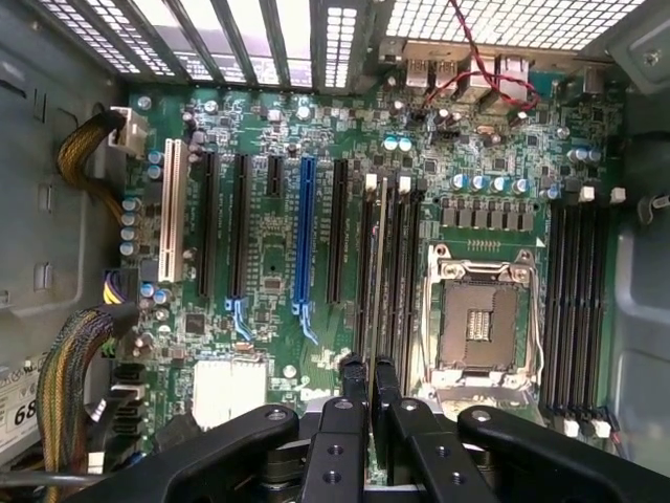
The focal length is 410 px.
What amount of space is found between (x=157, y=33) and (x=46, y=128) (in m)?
0.07

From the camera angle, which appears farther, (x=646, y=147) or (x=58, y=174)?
(x=646, y=147)

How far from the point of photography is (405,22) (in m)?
0.21

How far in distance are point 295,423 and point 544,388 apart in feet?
0.74

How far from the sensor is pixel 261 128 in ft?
0.86

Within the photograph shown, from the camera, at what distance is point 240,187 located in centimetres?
25.3

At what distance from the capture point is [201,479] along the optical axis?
82 millimetres

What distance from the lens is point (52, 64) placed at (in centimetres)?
19.9

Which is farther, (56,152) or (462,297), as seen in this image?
(462,297)

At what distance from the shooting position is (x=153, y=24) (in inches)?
7.54

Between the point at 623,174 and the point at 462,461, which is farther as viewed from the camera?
the point at 623,174

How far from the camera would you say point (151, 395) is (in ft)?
0.87

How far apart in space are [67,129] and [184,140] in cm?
6.5

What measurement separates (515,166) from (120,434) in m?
0.31

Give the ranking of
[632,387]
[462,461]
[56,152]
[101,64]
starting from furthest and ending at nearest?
[632,387], [101,64], [56,152], [462,461]

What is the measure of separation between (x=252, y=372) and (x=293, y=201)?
0.11 meters

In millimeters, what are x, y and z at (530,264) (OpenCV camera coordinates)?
(129, 6, 271)

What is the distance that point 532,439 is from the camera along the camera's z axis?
0.09m

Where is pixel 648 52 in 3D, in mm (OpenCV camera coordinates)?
(156, -101, 203)

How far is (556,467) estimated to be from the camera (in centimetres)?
8.4

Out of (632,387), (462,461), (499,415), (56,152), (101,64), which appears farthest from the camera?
(632,387)

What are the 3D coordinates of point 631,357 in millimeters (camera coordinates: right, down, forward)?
(188, 64, 258)

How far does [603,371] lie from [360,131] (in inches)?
8.90
